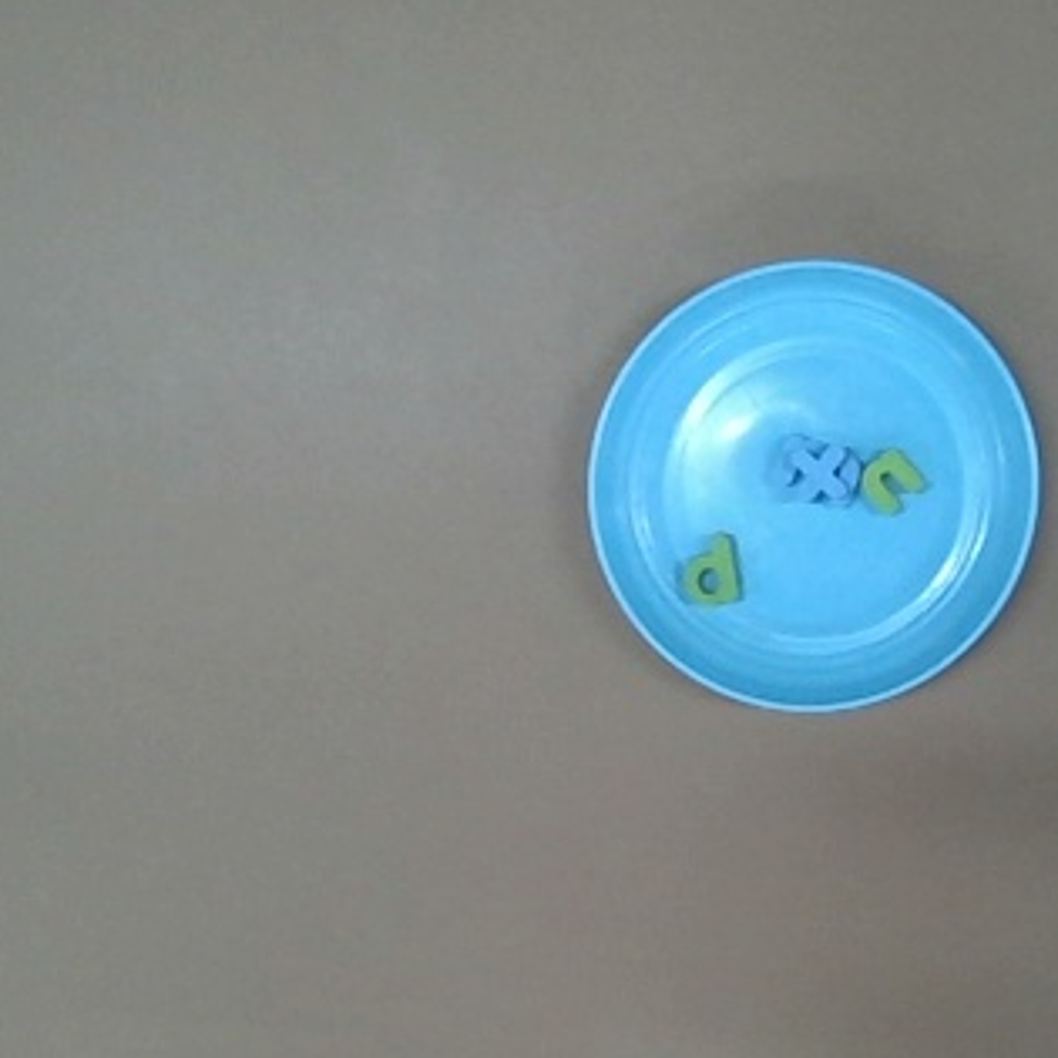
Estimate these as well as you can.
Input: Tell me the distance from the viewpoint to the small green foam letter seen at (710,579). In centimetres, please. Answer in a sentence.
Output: The z-distance from the camera to the small green foam letter seen at (710,579) is 60.8 cm.
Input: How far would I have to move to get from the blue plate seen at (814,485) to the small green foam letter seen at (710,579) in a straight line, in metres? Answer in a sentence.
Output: distance from the blue plate seen at (814,485) to the small green foam letter seen at (710,579) is roughly 0.065 m
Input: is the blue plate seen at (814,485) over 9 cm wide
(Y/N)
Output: Y
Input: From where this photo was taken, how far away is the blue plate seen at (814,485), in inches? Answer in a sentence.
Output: The blue plate seen at (814,485) appears at a camera distance of 23.4 in.
